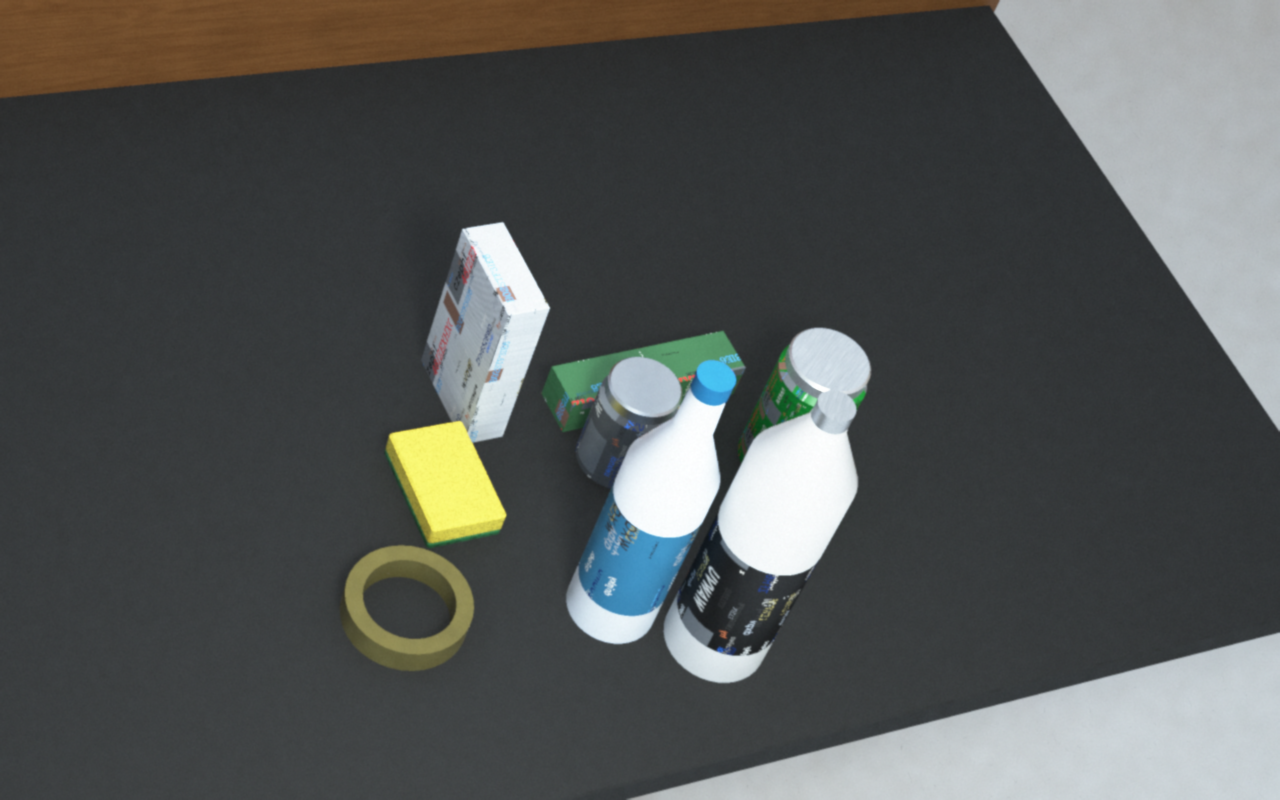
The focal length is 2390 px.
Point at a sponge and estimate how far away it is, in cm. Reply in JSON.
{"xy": [444, 484], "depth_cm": 198.0}
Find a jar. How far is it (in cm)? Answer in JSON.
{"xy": [625, 414], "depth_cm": 198.8}
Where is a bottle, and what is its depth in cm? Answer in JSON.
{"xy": [764, 542], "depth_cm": 182.3}
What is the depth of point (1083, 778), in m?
2.91
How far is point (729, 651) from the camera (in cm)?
192.8
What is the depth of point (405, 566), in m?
1.93
